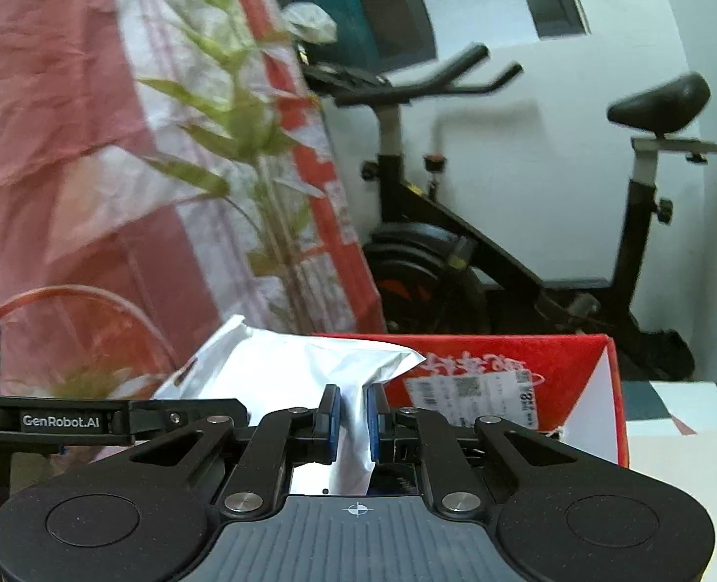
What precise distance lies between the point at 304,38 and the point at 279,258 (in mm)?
876

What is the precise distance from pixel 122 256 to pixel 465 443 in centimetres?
51.1

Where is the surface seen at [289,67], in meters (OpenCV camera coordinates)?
(-0.143, -0.467, 0.661)

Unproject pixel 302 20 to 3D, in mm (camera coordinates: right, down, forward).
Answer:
(-186, -916, 994)

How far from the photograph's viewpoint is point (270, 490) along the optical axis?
6.1cm

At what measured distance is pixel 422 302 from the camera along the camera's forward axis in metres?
0.949

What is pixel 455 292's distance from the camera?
2.880 ft

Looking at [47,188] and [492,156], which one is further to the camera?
[492,156]

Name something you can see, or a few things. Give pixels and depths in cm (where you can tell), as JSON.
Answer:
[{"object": "exercise bike", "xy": [470, 238], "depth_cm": 82.3}, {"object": "red box", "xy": [510, 372], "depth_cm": 30.3}, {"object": "plant", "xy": [242, 149], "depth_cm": 60.1}, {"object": "pouch", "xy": [292, 367]}]

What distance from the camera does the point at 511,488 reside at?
0.207ft

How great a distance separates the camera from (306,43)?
1.068 metres

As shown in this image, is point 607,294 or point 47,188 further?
point 607,294

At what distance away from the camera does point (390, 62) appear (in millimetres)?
1101

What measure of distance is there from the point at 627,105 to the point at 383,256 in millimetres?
689

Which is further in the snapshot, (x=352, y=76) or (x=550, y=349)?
(x=352, y=76)

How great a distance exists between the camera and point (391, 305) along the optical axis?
1.011m

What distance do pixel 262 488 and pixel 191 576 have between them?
0.083 ft

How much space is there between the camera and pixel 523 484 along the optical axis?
2.35 inches
